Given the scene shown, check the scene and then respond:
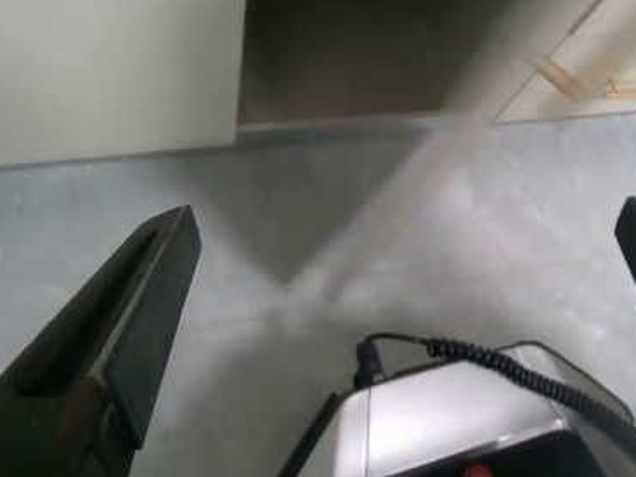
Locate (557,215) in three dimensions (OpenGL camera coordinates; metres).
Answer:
(0.414, 0.038, -0.945)

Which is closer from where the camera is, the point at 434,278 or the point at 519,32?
the point at 519,32

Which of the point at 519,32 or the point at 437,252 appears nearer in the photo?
the point at 519,32

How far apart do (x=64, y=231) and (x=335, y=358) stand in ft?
1.343

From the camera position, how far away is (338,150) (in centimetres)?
91.1

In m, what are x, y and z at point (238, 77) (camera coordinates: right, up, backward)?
(-0.085, 0.173, -0.624)

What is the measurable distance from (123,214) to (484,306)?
552 millimetres

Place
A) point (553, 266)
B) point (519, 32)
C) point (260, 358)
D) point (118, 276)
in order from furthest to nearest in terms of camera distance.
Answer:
point (553, 266) → point (260, 358) → point (519, 32) → point (118, 276)

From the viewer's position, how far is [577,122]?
1.023 m

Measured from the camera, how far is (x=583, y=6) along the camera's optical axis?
0.625 m

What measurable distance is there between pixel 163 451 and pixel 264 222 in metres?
0.339

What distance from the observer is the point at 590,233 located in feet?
3.106

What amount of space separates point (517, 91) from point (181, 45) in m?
0.469

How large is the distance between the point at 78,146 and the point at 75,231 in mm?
159

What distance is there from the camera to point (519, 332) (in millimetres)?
865

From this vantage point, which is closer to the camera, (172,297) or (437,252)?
(172,297)

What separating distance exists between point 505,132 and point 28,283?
0.782 metres

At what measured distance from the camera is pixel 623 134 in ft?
3.395

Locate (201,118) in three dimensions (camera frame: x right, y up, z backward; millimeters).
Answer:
(-136, 141, -687)

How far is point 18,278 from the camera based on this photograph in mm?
770

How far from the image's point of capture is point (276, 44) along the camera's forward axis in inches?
31.10

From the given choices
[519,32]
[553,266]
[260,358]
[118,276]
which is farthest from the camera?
[553,266]

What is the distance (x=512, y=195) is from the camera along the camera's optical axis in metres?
0.942
